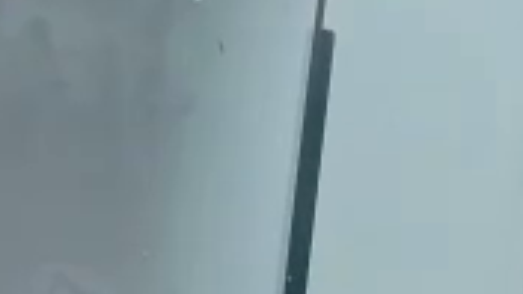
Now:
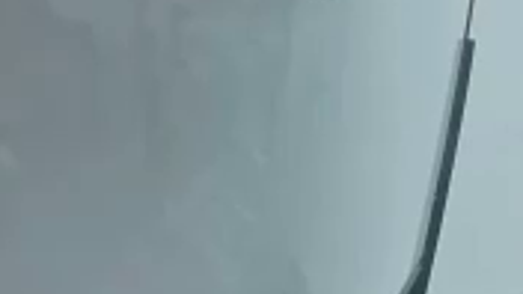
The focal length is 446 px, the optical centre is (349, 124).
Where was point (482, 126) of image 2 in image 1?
[369, 145]
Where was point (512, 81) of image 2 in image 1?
[403, 87]
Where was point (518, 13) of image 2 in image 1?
[407, 2]
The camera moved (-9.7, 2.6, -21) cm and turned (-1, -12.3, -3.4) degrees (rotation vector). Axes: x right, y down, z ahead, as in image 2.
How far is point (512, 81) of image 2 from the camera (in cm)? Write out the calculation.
In image 1: (403, 87)
Lens distortion: too large to triangulate
Depth ≈ 100.0 cm
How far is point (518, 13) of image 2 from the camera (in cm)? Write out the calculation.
In image 1: (407, 2)
Lens distortion: too large to triangulate
Depth ≈ 97.6 cm
